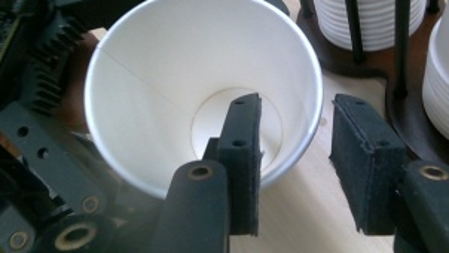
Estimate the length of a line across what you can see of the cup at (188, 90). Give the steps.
Physical size ~ 7.6 cm
Edges: (84, 101), (322, 78)
Apparent size = sqrt((322 - 84)**2 + (101 - 78)**2) = 239 px
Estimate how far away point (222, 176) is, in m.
0.064
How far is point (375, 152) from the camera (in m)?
0.073
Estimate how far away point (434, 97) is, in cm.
16.4
